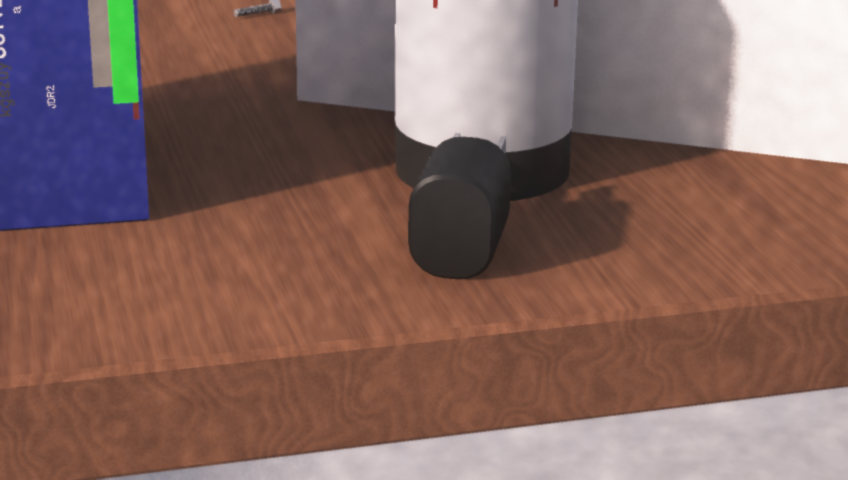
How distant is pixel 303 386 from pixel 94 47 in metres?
0.111

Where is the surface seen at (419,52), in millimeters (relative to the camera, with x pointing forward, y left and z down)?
(500, 1, -52)

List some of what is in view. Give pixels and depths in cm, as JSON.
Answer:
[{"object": "charger", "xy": [460, 207], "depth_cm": 45.2}]

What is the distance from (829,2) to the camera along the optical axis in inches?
20.60

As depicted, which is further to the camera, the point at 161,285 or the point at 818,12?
the point at 818,12

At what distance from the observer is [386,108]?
57.8 cm

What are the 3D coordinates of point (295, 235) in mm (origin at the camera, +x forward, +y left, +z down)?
(486, 35, -1)

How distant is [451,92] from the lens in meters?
0.498

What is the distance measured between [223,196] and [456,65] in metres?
0.076

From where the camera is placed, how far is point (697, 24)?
53.7 cm

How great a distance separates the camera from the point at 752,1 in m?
0.530

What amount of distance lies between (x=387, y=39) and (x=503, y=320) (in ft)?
0.511

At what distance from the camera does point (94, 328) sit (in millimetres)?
434

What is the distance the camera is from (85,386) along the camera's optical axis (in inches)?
16.34

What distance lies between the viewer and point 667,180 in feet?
1.725

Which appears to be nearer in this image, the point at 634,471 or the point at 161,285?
the point at 161,285

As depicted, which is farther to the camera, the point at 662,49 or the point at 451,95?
the point at 662,49
